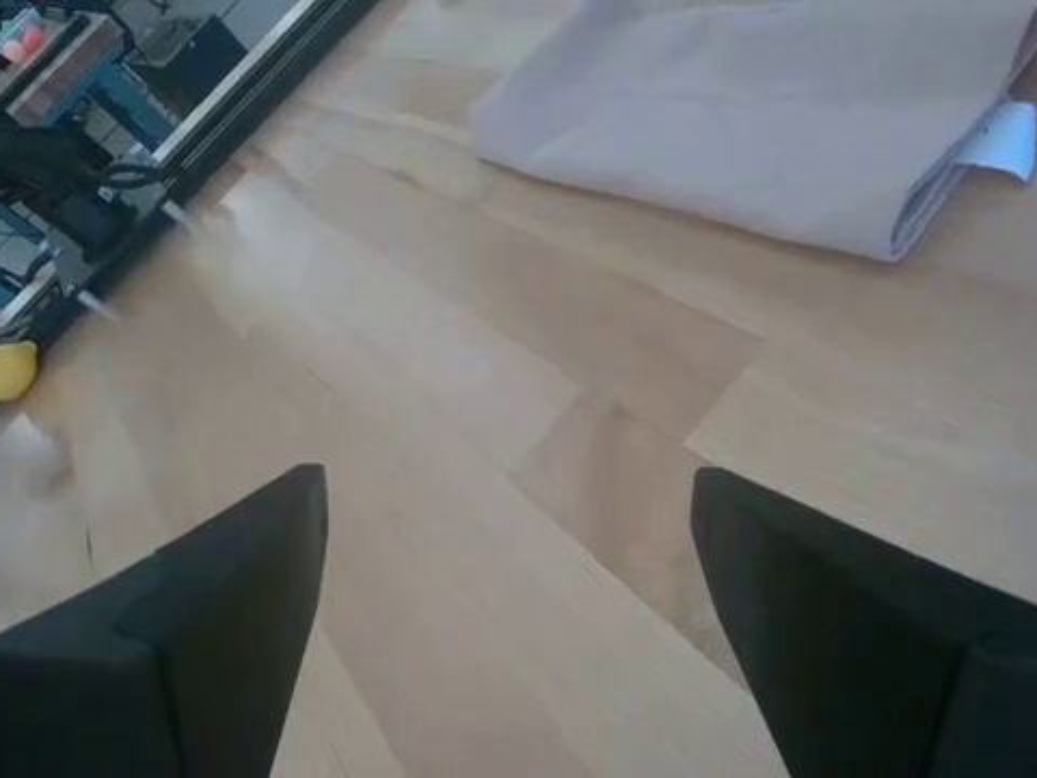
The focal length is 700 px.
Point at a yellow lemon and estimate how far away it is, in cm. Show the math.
Pixel: (5, 366)
Edge pixels: (3, 344), (3, 400)
Apparent span = 400 − 344 = 56 px
Physical span ≈ 4.7 cm
Depth = focal length × physical span / apparent span = 700 × 4.7 / 56 = 58.8 cm
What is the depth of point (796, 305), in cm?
24.3
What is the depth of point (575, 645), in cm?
22.0
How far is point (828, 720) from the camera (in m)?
0.076
